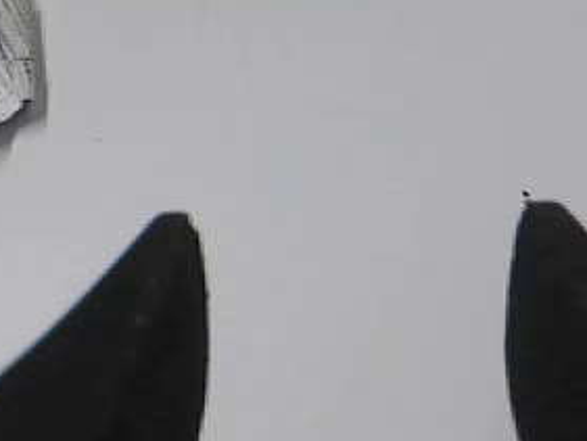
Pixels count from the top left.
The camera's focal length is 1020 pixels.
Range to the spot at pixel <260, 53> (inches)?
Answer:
Approximately 16 in
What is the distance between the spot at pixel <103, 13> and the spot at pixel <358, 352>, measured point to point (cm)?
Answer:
Approximately 18 cm
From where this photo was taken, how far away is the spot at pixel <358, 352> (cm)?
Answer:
Approximately 35 cm
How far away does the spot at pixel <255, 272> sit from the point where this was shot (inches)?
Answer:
Approximately 14 in
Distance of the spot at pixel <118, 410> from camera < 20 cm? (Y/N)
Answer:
Y
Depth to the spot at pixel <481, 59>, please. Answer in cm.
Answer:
Approximately 41 cm
